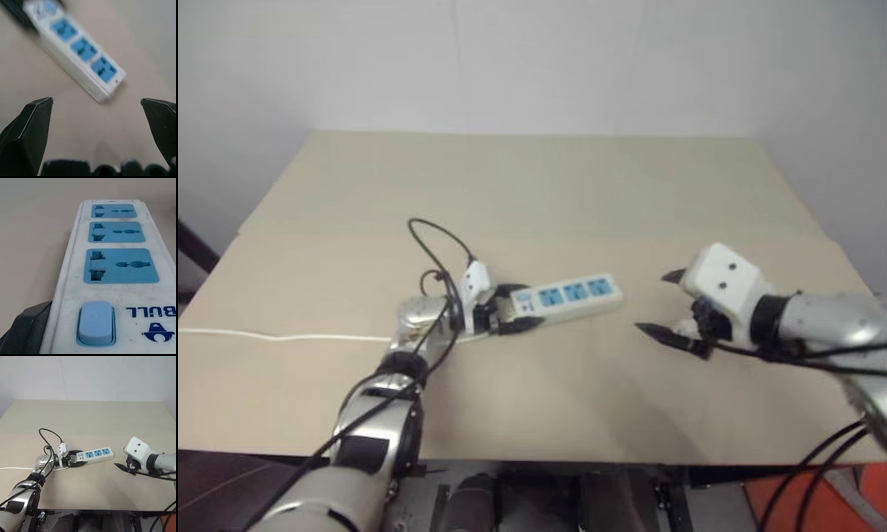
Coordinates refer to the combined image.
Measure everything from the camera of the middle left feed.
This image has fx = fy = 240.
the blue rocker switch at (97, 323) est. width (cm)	1.2
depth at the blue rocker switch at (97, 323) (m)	0.077
